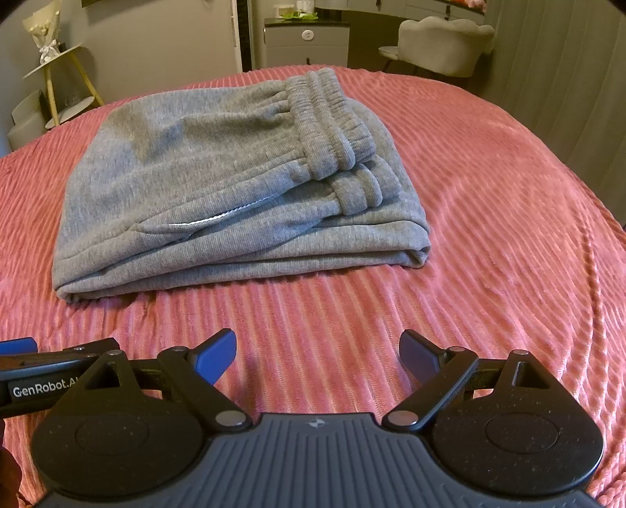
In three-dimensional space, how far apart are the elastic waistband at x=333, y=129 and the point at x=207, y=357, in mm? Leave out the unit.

155

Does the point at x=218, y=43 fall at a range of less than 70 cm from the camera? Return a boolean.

false

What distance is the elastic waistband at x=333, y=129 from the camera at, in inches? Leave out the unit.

6.9

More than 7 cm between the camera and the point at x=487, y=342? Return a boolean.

true

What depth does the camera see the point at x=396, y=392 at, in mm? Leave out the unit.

142

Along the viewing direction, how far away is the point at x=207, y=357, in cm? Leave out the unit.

9.1

